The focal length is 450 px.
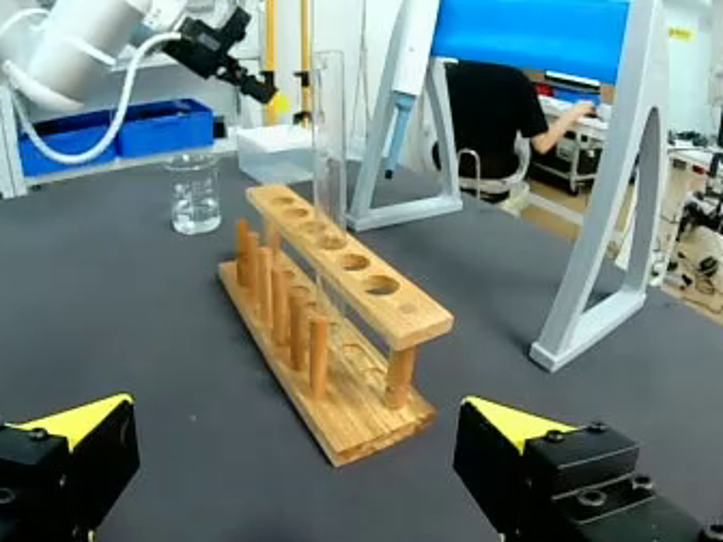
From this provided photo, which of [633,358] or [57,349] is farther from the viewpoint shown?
[633,358]

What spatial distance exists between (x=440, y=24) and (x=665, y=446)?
0.42 meters

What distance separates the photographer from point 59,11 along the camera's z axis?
0.34 metres

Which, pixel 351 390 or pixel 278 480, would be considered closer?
pixel 278 480

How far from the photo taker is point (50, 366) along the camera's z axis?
283mm

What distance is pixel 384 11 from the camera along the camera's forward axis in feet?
8.30

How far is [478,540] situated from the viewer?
197 millimetres

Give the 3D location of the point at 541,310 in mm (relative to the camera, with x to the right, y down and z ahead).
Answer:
(163, 37, 388)

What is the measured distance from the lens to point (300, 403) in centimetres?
26.9

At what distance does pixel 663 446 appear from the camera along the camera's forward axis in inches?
9.47

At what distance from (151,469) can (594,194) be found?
33.1cm

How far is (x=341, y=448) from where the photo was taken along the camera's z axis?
0.24m

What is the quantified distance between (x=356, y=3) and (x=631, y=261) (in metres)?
2.61

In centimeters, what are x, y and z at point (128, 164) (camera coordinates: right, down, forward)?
(-95.5, -43.7, 165.8)

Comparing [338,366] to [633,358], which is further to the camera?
[633,358]

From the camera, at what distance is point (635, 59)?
0.24m

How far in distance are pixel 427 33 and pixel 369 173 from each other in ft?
0.57

